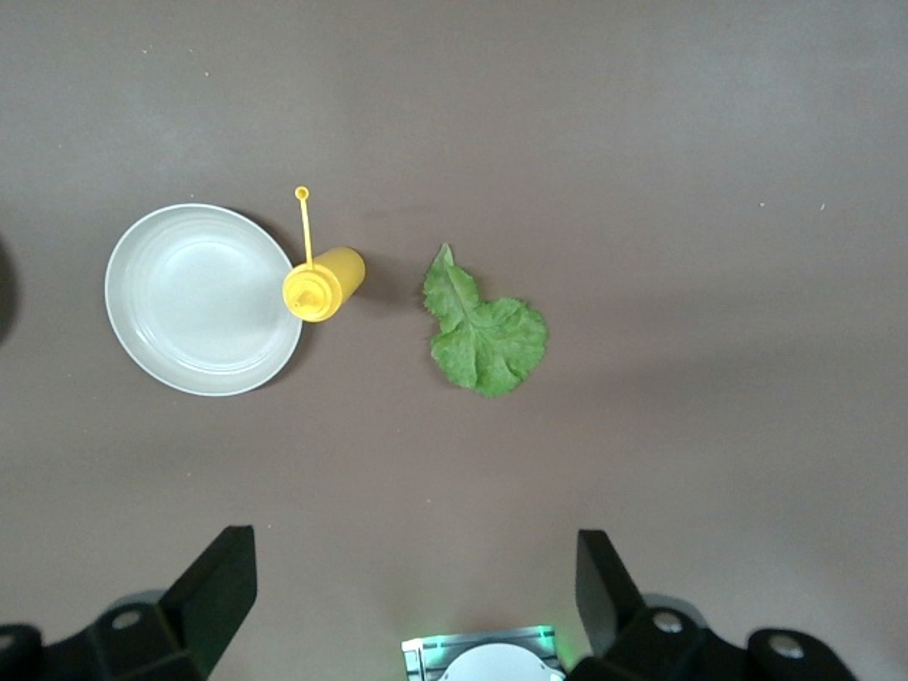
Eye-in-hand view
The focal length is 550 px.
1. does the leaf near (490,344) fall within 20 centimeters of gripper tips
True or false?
false
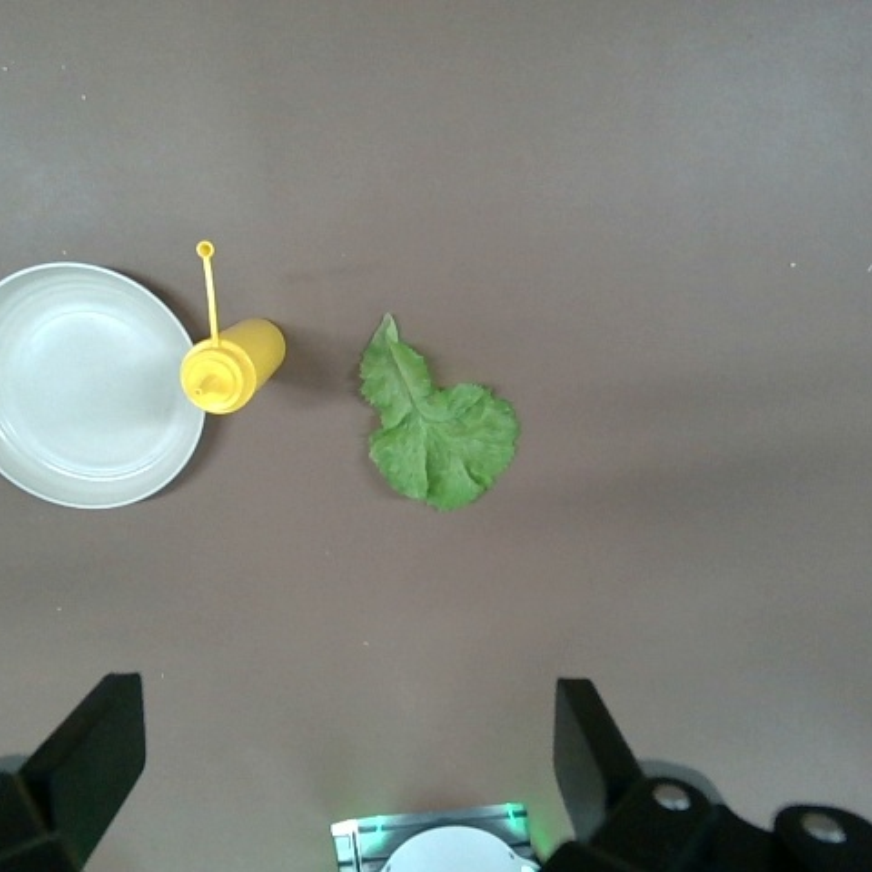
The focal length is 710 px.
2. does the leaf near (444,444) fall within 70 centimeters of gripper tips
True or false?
true
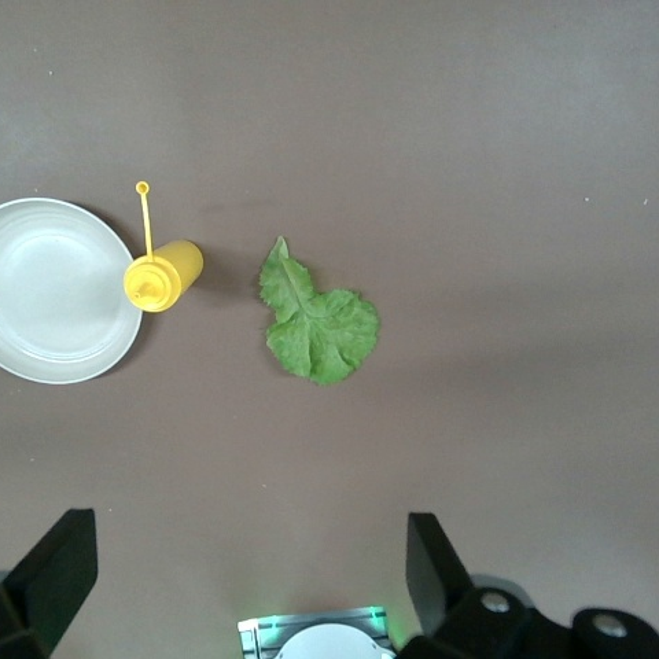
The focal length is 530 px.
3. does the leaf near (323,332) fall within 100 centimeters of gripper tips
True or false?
true
